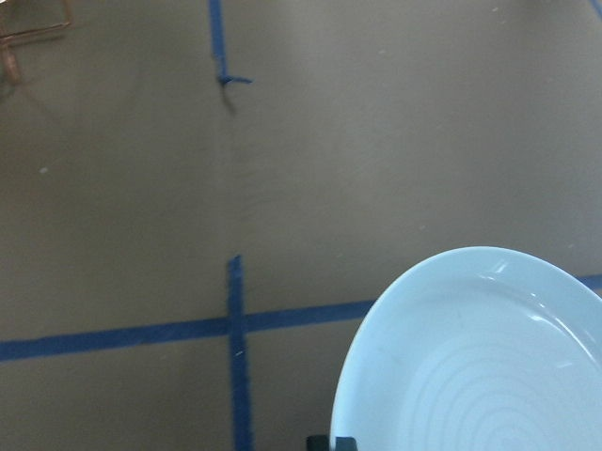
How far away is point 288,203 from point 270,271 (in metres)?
0.049

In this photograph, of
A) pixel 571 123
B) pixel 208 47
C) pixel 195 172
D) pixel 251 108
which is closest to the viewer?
pixel 195 172

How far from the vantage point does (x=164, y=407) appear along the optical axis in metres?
0.215

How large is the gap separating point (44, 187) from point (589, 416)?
31.9cm

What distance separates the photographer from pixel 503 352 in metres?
0.214

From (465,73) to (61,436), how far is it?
383 millimetres

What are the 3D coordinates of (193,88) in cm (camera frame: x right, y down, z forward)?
(-7.8, -10.0, 31.4)

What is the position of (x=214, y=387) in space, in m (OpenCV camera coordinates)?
(-0.044, 0.081, 0.223)

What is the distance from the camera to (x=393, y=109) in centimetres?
34.1

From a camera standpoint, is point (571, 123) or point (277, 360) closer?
point (277, 360)

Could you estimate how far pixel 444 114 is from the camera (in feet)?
1.141

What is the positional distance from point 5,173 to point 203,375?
170 millimetres

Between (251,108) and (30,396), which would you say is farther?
(251,108)

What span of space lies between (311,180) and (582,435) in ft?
0.667

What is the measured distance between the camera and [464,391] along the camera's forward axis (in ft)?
0.668

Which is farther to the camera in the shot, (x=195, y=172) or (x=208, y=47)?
(x=208, y=47)

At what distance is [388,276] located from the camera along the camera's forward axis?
27.3cm

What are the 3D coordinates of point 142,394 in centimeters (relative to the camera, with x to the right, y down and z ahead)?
(-7.9, 8.2, 21.6)

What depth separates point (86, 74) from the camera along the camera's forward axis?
0.993 ft

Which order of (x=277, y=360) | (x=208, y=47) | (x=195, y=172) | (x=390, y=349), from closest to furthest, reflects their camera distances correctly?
(x=390, y=349) < (x=277, y=360) < (x=195, y=172) < (x=208, y=47)

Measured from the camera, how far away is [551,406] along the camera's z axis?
0.692ft

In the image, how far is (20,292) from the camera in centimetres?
22.9

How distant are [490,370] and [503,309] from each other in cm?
3.2
